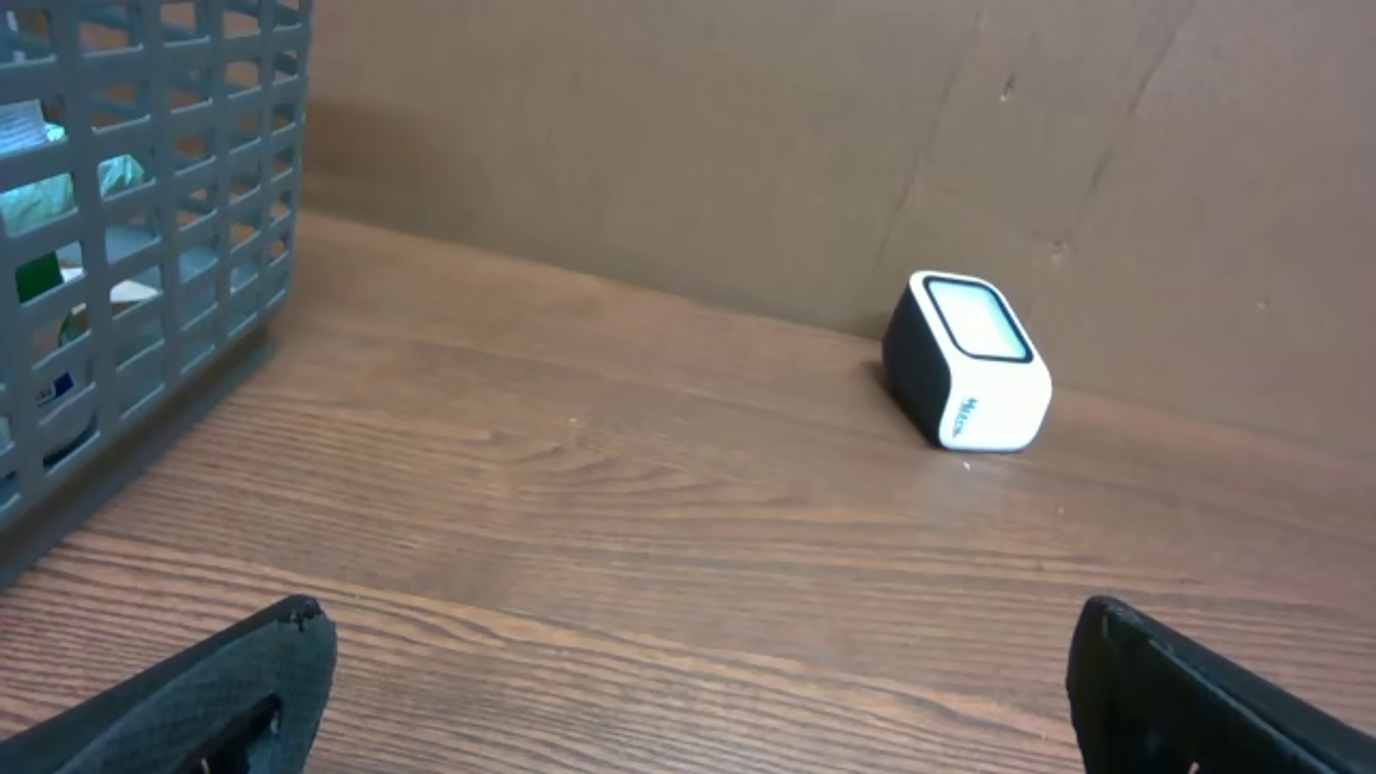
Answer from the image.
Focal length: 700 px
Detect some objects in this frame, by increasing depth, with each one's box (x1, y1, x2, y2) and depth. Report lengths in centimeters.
1. gray plastic basket: [0, 0, 312, 548], 26.0 cm
2. black and white cube: [882, 271, 1051, 452], 47.8 cm

